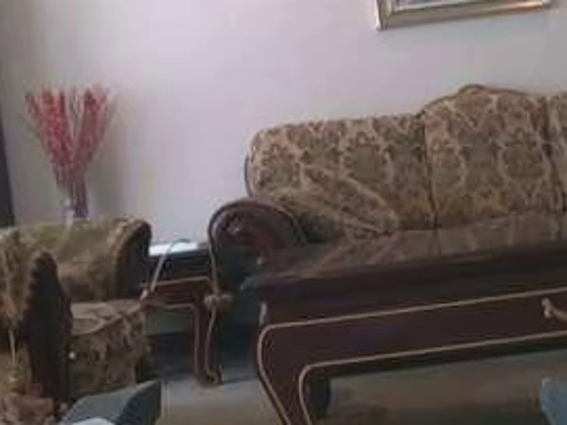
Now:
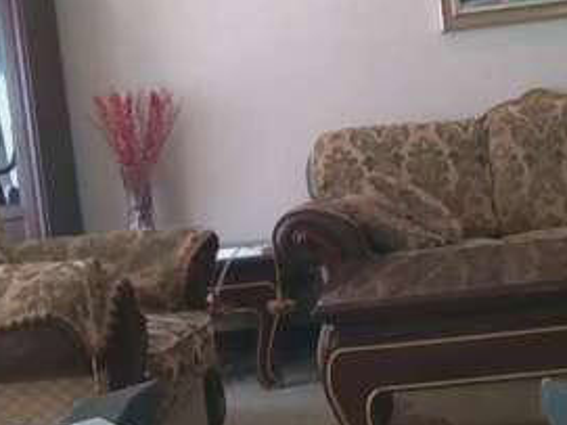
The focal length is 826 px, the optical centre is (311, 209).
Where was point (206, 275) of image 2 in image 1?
[139, 267]
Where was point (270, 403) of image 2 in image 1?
[208, 398]
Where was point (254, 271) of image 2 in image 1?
[189, 266]
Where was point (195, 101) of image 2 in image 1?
[131, 100]
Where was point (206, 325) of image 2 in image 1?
[136, 312]
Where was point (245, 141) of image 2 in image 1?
[182, 139]
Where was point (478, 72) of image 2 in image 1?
[414, 68]
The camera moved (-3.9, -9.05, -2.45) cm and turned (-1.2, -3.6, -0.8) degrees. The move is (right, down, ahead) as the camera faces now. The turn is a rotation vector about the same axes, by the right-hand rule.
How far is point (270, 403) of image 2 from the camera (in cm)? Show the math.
Same point in image 1: (208, 398)
Lens distortion: small
With the camera's turn undone = (208, 398) rotated by (1.2, 3.6, 0.8) degrees = (258, 378)
Disparity in y = 378 - 403 = -25 px
Pixels from centre = 378 - 209 = 169 px
Depth = (focal length * move down - pixels from centre * move ahead) / disparity = (826 * (-9.05) - 169 * (-2.45)) / (-25) = (-7475.3 - (-414.05)) / (-25) = -7061.25 / (-25) = 282.4 cm
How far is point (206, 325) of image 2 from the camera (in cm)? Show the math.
Same point in image 1: (136, 312)
Lens distortion: small
With the camera's turn undone = (136, 312) rotated by (1.2, 3.6, 0.8) degrees = (189, 291)
Disparity in y = 291 - 325 = -34 px
Pixels from centre = 291 - 209 = 82 px
Depth = (focal length * move down - pixels from centre * move ahead) / disparity = (826 * (-9.05) - 82 * (-2.45)) / (-34) = (-7475.3 - (-200.9)) / (-34) = -7274.4 / (-34) = 214.0 cm
